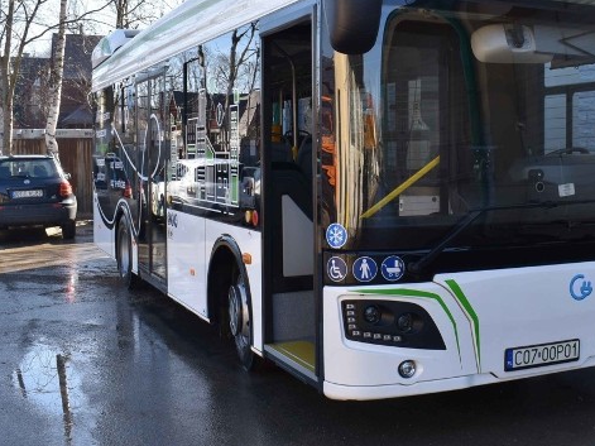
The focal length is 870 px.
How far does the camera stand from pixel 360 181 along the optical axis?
460 cm

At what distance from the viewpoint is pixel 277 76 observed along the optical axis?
6112 mm

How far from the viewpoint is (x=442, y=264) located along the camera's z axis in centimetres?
468

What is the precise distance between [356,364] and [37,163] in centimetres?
1374

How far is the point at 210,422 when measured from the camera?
5.64 meters

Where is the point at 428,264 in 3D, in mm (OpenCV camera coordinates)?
(705, 224, 4652)

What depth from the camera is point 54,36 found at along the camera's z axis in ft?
74.3

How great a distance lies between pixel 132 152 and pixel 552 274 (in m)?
6.10

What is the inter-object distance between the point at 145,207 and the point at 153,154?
754 millimetres

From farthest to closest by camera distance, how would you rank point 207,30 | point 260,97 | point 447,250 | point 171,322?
point 171,322
point 207,30
point 260,97
point 447,250

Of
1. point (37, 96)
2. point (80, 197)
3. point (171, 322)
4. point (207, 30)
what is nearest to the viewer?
point (207, 30)

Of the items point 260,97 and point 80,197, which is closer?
point 260,97

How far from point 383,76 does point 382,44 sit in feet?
0.55

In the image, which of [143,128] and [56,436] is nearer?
[56,436]

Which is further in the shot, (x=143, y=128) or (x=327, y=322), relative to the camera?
(x=143, y=128)

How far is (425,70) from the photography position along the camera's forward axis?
4.66 metres

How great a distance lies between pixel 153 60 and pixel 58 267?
557 cm

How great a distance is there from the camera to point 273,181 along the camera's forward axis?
19.0 feet

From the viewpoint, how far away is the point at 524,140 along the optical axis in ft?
16.0

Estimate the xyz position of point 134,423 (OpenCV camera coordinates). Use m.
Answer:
(-1.01, 1.26, 5.68)

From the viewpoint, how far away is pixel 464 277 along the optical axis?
4.71 metres

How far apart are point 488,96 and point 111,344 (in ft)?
14.9

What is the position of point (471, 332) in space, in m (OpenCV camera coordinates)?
(0.96, 0.60, 4.75)
